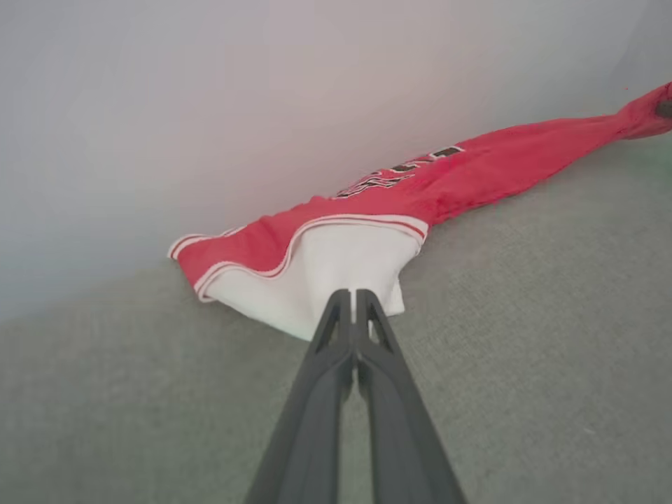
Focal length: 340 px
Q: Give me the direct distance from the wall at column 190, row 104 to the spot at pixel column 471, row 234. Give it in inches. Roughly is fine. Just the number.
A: 10
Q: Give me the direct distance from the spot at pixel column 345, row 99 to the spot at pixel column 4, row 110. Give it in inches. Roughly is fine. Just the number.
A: 10
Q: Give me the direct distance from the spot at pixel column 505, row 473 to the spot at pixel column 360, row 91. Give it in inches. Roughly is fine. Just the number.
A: 12
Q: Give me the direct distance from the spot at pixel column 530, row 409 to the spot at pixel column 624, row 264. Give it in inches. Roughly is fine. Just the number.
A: 5
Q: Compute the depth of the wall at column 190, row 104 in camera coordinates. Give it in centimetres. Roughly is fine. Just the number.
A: 28
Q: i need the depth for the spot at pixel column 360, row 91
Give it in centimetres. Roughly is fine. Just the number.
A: 33
